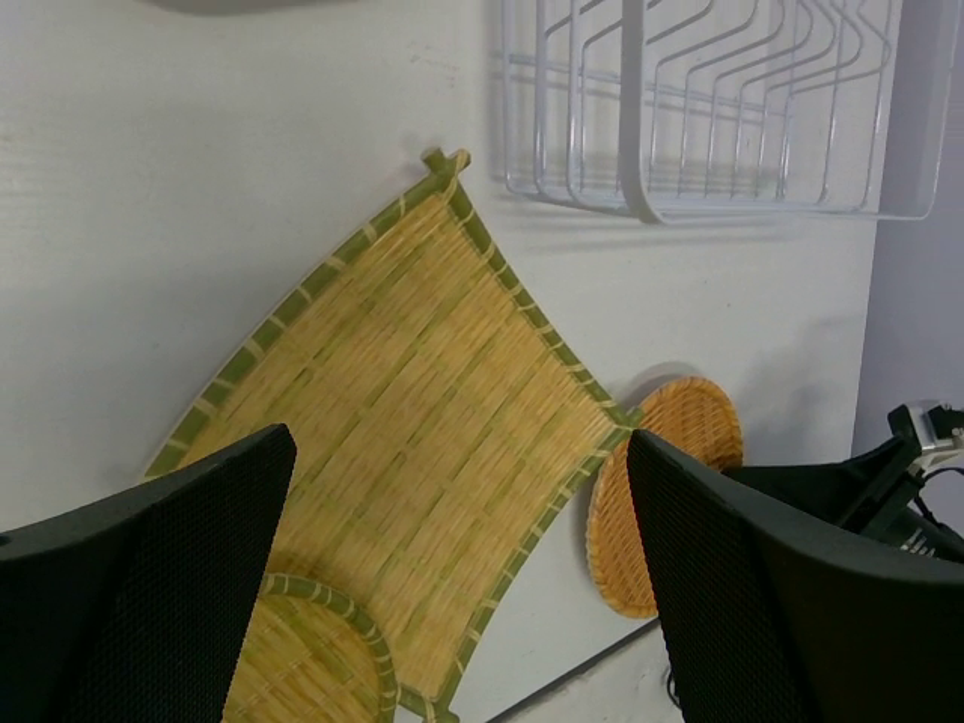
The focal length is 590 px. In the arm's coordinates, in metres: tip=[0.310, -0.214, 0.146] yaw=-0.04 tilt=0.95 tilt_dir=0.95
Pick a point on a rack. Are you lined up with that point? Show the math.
Rack: pixel (723, 106)
Where the gripper would land, going straight down: (282, 372)
Error right in the image ≈ 0.317 m
Error up in the image ≈ 0.167 m
Image right, in the arm's axes = (cos(yaw), sin(yaw)) = (cos(-0.04), sin(-0.04)) = (0.999, -0.040)
Image up, in the arm's axes = (-sin(yaw), cos(yaw)) = (0.040, 0.999)
Move = error right * image right + error up * image up = 0.317 * (0.999, -0.040) + 0.167 * (0.040, 0.999) = (0.323, 0.154) m
New position = tip + move = (0.310, -0.214) + (0.323, 0.154) = (0.633, -0.060) m
Distance to move = sqrt(0.323^2 + 0.154^2) = 0.358 m
Lined up (within 0.02 m)? 0.358 >= 0.02, so no
